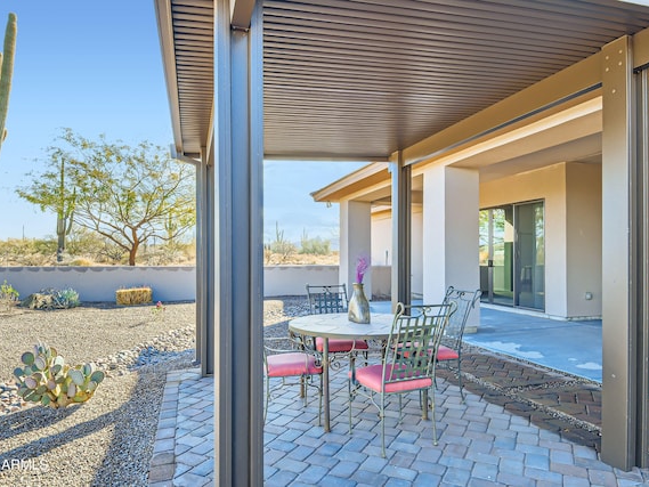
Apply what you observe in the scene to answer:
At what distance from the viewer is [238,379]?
2.04m

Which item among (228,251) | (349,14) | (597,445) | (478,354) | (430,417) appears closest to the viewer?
(228,251)

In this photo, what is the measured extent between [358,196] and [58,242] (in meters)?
10.7

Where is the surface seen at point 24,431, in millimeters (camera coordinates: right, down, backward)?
(-2354, 1477, -3373)

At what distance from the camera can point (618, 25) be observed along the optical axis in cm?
253

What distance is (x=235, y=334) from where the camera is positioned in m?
2.04

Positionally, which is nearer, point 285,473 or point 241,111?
point 241,111

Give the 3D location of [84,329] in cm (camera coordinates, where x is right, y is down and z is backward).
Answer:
(-431, 154, -773)

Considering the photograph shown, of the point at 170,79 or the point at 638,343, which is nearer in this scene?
the point at 638,343

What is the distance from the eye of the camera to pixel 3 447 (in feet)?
10.2

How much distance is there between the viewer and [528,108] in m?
3.54

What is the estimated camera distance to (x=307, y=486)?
243 centimetres

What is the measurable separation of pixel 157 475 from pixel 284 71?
2.83 meters

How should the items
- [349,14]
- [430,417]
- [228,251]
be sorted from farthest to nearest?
[430,417] → [349,14] → [228,251]

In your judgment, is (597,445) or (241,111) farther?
(597,445)

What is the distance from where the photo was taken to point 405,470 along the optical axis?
8.56 ft

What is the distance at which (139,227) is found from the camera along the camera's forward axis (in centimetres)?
1423

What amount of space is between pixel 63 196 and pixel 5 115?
468 cm

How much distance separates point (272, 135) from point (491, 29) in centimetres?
286

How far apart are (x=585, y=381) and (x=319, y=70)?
393cm

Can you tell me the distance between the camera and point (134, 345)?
6674mm

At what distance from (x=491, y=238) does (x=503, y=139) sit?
4.21 meters

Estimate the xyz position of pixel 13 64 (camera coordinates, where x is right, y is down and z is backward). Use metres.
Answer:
(-6.33, -3.64, -8.74)
